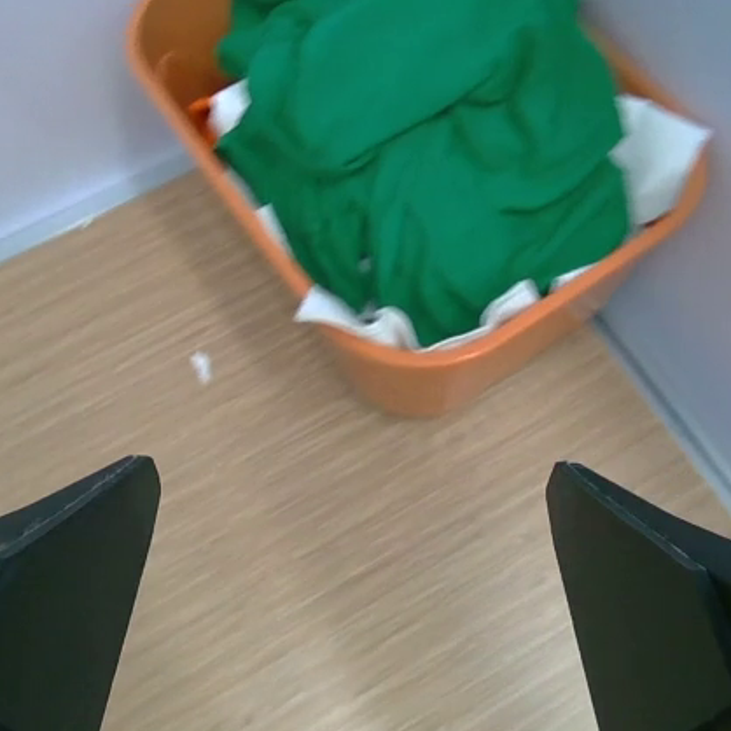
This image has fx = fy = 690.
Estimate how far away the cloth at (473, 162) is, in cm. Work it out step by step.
Actual span ≈ 24.9 cm
Edge pixels: (228, 162), (611, 162)
Span in the image = 611 − 228 = 383 px
Depth = focal length × actual span / span in the image = 690 × 24.9 / 383 = 44.9 cm
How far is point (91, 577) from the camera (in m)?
0.116
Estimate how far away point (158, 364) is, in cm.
58.1
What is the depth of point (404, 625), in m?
0.499
